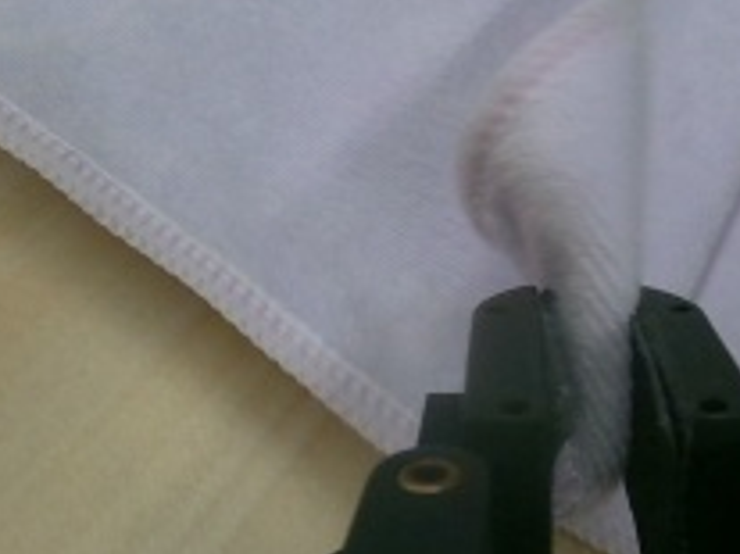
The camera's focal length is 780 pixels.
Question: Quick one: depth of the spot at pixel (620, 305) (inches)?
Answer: The distance between the lens and the spot at pixel (620, 305) is 3.8 in.

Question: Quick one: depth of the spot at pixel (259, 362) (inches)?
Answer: The distance between the lens and the spot at pixel (259, 362) is 4.7 in.

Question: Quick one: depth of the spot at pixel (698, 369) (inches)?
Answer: The distance between the lens and the spot at pixel (698, 369) is 3.1 in.

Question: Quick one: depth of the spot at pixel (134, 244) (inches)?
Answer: The distance between the lens and the spot at pixel (134, 244) is 4.9 in.

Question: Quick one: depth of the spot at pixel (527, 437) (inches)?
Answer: The distance between the lens and the spot at pixel (527, 437) is 2.9 in.

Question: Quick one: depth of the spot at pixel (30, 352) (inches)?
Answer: The distance between the lens and the spot at pixel (30, 352) is 5.2 in.

